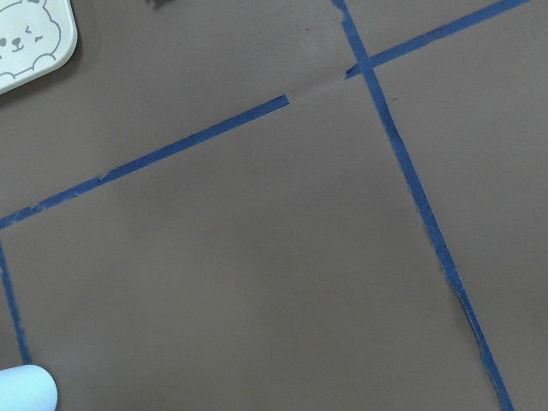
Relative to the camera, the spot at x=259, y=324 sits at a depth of 34 centimeters.
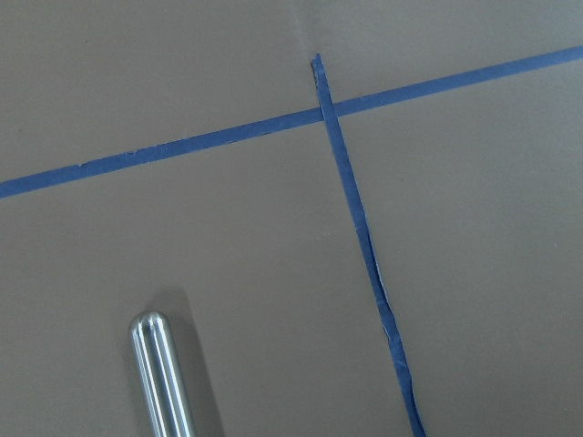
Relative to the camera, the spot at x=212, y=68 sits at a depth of 29 centimeters.
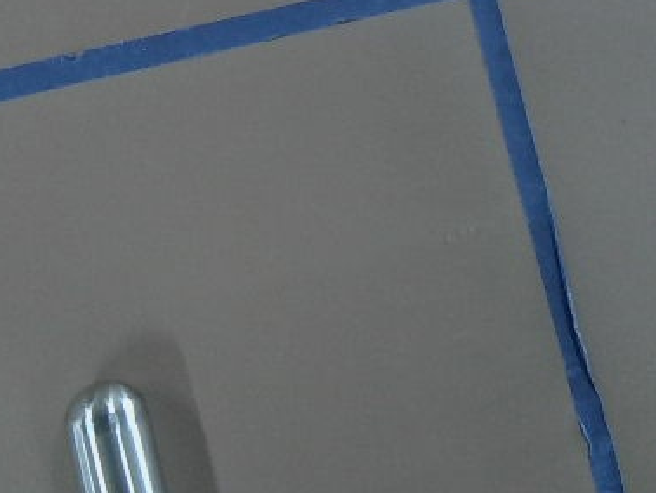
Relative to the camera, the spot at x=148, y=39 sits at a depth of 26 centimeters.
